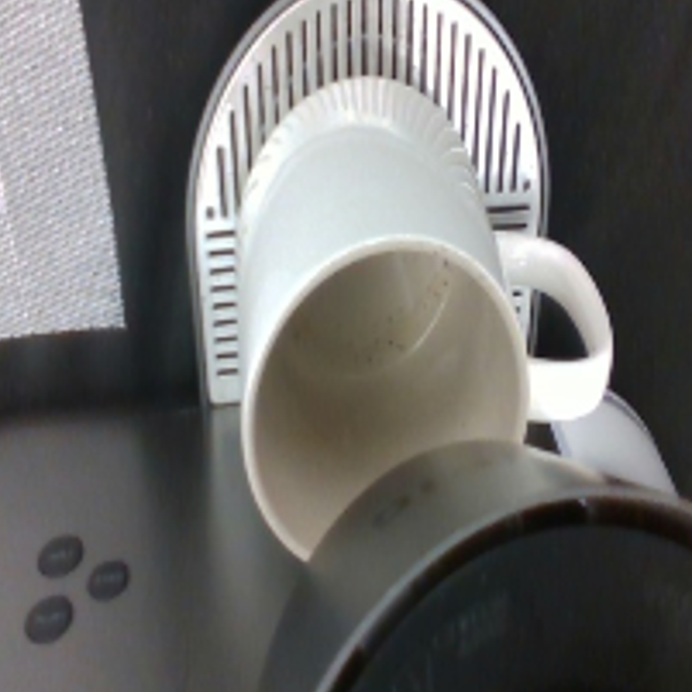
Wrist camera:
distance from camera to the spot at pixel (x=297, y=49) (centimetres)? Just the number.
31.9
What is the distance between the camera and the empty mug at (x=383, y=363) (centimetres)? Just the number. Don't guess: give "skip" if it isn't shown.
36.0
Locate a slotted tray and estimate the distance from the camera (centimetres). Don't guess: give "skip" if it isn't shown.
(x=228, y=225), 34.3 centimeters
